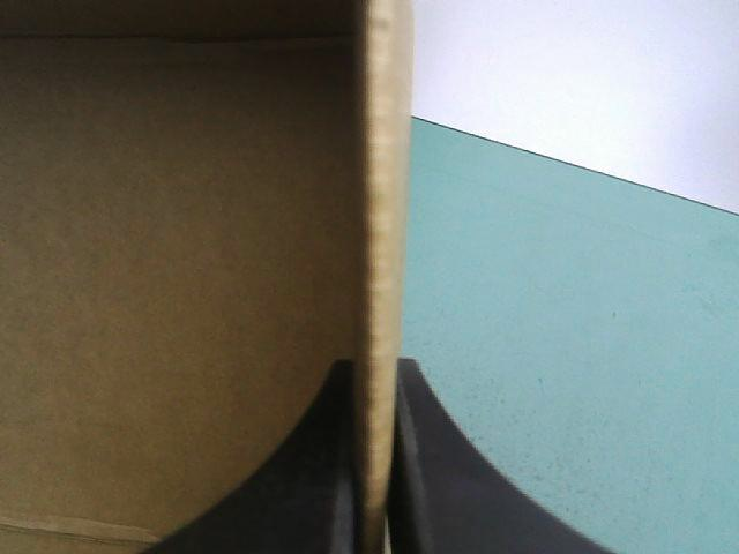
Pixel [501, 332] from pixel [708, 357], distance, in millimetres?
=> 164 mm or so.
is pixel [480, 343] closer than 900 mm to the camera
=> yes
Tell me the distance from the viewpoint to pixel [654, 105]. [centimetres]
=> 54.6 cm, roughly.
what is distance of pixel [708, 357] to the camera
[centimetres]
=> Its depth is about 45.7 cm.
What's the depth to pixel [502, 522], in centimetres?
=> Estimated at 6.6 cm.
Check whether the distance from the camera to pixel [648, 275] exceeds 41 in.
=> no
